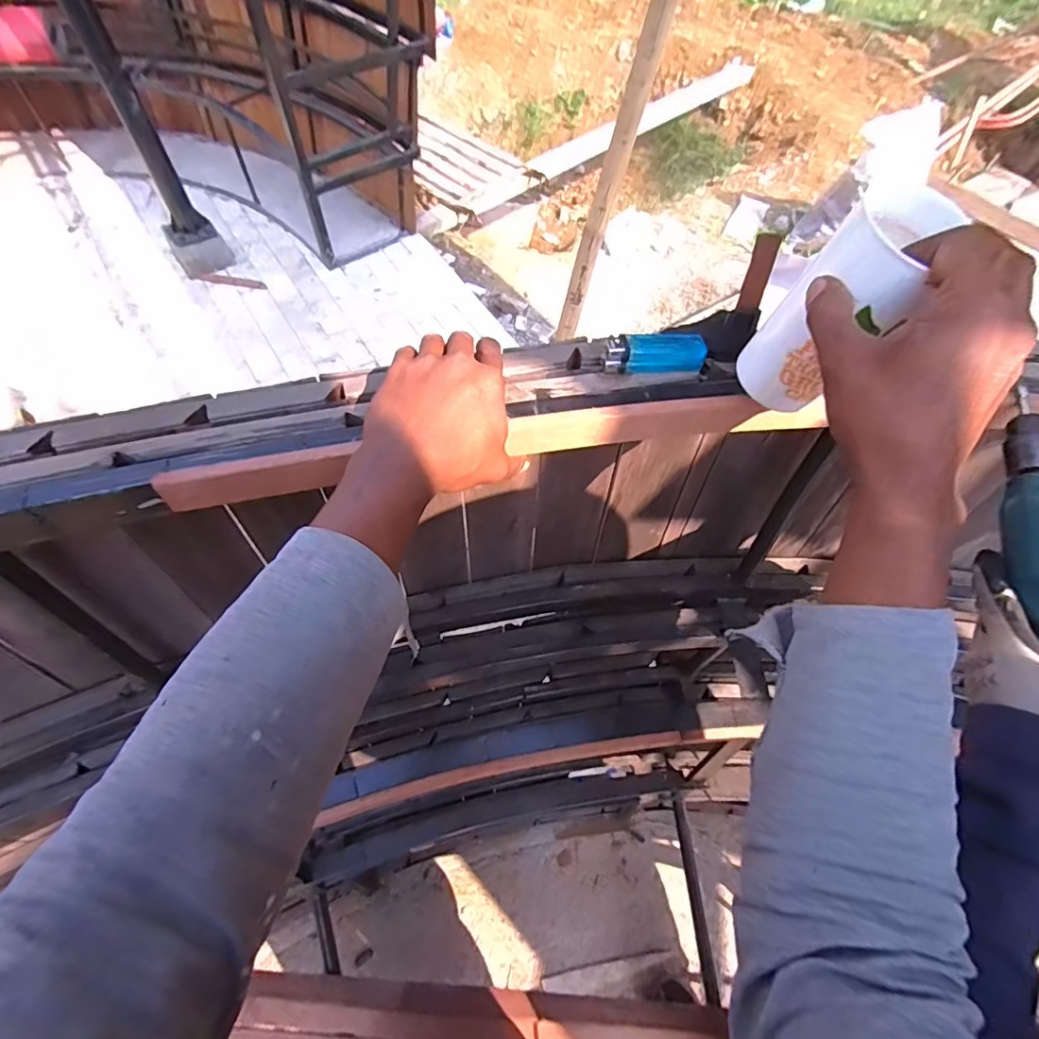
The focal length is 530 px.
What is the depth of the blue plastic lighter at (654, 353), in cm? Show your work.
Endpoints: (602, 353), (707, 353)
Real size ≈ 8.4 cm
Size in pixels = 707 - 602 = 105 px
Distance = focal length × real size / size in pixels = 530 × 8.4 / 105 = 42.4 cm
